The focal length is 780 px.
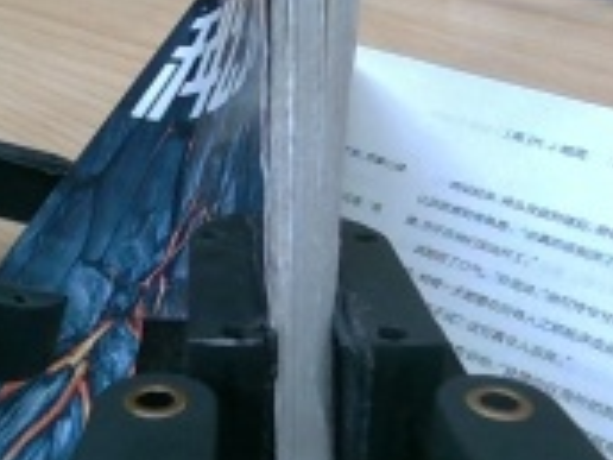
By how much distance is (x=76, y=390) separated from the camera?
0.178 metres

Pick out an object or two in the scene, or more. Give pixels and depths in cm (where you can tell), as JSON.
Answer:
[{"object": "cover", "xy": [122, 244], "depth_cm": 19.9}, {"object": "white printed page", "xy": [564, 265]}]

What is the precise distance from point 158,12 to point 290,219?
1.094ft

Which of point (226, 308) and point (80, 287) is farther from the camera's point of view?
point (80, 287)

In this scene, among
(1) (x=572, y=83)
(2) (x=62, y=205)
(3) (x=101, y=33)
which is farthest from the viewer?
(3) (x=101, y=33)

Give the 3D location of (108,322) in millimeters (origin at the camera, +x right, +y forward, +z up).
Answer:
(-49, 186, -23)

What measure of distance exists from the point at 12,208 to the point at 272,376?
189 millimetres

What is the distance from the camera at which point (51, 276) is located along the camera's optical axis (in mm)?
205

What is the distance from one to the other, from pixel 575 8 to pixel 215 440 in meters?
0.283

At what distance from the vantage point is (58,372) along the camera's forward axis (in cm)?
18.4

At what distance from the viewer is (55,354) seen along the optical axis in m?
0.184

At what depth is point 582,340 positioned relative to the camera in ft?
0.595

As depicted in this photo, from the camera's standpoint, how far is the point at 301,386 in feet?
0.265

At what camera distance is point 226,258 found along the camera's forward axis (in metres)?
0.095

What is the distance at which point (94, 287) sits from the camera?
195 millimetres

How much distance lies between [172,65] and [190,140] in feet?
0.126

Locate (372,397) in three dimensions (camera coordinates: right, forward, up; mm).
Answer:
(6, 77, -16)

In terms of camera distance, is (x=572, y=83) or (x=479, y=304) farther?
(x=572, y=83)
